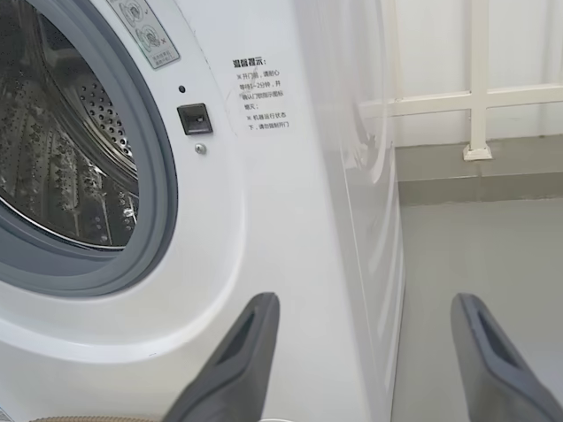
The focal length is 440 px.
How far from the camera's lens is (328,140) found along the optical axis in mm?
317

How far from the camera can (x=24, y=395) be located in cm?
57.2

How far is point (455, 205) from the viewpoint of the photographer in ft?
3.419

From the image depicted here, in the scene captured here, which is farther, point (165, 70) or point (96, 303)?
point (96, 303)

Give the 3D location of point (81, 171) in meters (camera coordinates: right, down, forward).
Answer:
(-0.298, -0.059, 0.712)

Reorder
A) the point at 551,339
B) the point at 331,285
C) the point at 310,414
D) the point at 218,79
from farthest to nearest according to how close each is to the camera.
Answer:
the point at 551,339
the point at 310,414
the point at 331,285
the point at 218,79

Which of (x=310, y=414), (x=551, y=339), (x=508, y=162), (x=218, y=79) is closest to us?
(x=218, y=79)

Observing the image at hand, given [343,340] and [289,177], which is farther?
[343,340]

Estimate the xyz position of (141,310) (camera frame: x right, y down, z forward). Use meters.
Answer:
(-0.140, 0.102, 0.461)

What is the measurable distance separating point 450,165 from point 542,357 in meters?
0.575

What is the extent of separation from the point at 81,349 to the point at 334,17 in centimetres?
43.4

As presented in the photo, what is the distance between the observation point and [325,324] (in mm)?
376

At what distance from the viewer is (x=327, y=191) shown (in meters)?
0.316

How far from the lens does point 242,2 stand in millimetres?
268

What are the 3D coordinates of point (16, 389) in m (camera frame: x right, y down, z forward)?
(-0.324, 0.222, 0.570)

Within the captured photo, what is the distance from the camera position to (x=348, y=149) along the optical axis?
359 mm

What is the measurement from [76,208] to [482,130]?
876mm

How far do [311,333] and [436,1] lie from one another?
0.860 metres

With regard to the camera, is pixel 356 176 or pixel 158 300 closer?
pixel 356 176

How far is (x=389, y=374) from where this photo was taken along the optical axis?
55.5 centimetres

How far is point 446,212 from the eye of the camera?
1024 millimetres

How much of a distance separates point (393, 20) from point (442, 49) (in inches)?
5.34

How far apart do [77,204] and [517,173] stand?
889mm
